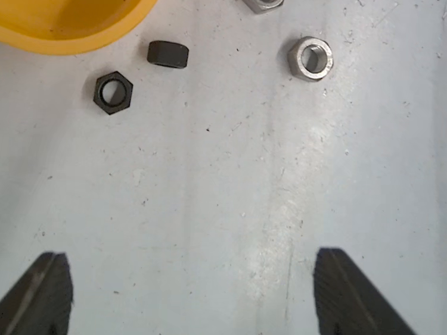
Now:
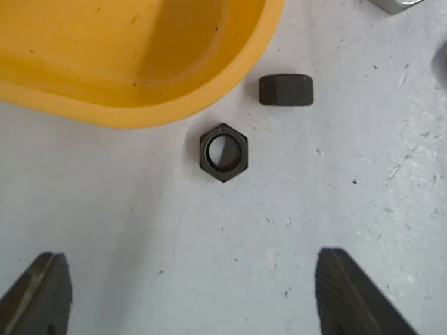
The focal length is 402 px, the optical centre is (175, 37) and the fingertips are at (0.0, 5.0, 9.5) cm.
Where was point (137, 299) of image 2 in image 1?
[29, 195]
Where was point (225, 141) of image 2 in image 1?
[116, 85]
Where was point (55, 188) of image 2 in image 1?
out of view
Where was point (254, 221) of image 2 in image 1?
[129, 148]
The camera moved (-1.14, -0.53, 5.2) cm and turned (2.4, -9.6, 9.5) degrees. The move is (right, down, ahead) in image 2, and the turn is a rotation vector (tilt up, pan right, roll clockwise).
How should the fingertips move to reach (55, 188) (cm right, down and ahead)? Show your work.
Same point in image 1: out of view, so can't triangulate
Depth ≈ 17.7 cm
Right of the camera ≈ -5.3 cm
Down from the camera ≈ 6.2 cm
From the fingertips = (right, down, depth) - fingertips = (-5.3, 6.2, 17.7) - (0.0, 5.0, 9.5) = (-5.3, 1.2, 8.2) cm
Would the fingertips close on that exact spot? no
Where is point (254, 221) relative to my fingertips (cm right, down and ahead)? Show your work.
Same point in image 1: (129, 148)
Lens distortion: small
Without the rotation = (129, 148) rotated by (-2.4, 9.6, -9.5) degrees = (217, 167)
Shift in y = 167 - 221 = -54 px
Pixels from centre = 167 - 37 = 130 px
Depth = (focal length * move down - pixels from centre * move ahead) / shift = (402 * (-0.53) - 130 * 5.2) / (-54) = (-213.06 - 676) / (-54) = -889.06 / (-54) = 16.5 cm
Right of the camera ≈ 3.2 cm
Down from the camera ≈ 7.1 cm
From the fingertips = (right, down, depth) - fingertips = (3.2, 7.1, 16.5) - (0.0, 5.0, 9.5) = (3.2, 2.1, 7.0) cm
Would the fingertips close on that exact spot? no
